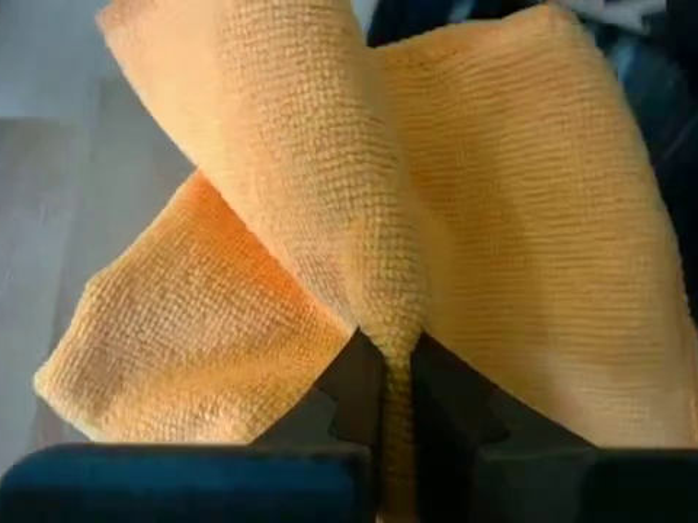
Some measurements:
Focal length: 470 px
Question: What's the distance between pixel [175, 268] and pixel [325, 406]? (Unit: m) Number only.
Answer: 0.070

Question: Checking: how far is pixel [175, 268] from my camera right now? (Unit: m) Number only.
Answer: 0.119

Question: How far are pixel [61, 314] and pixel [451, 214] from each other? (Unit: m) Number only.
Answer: 0.124

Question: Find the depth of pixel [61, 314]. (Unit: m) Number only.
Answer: 0.147

